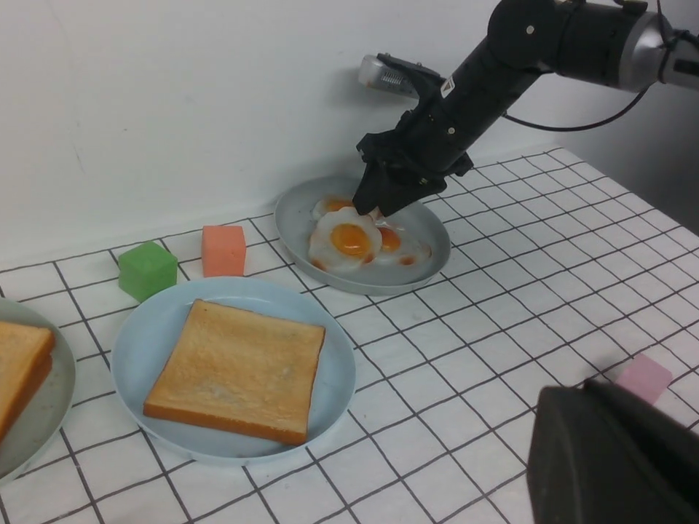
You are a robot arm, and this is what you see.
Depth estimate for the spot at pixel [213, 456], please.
Roughly 43.3cm from the viewpoint.
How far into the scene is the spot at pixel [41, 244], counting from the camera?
Depth: 56.6cm.
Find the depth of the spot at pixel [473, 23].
Estimated at 71.6cm.
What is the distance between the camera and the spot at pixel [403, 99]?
About 72.3cm from the camera.
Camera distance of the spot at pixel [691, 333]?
About 67.1cm.
